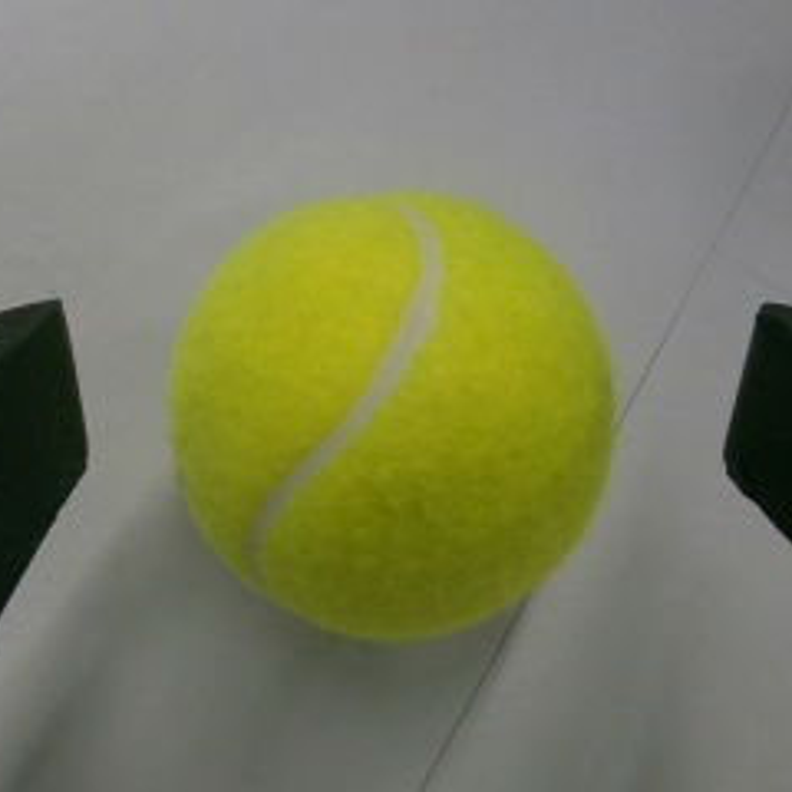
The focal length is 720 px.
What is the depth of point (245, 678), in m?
0.12
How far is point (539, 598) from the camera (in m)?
0.14
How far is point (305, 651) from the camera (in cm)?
12.6
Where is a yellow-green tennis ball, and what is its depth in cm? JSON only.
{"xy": [391, 377], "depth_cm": 8.0}
